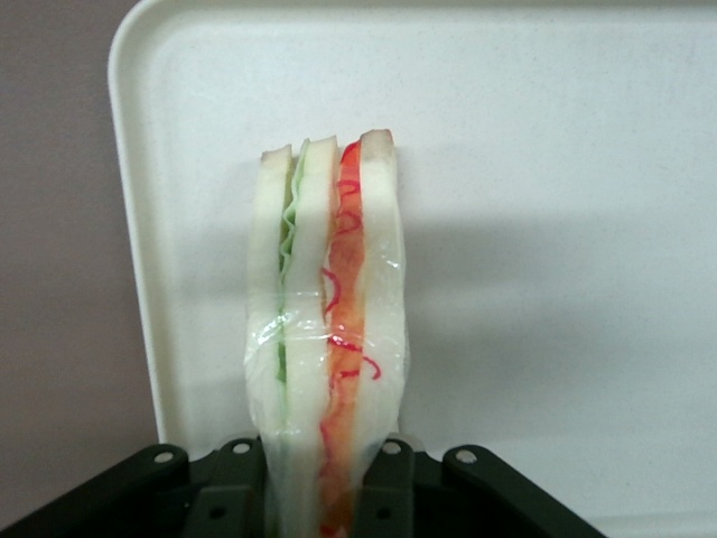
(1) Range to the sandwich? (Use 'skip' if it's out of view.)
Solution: approx. 115 mm
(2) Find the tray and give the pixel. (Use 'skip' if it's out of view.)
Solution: <560, 224>
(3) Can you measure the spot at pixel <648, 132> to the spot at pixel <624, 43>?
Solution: approx. 39 mm
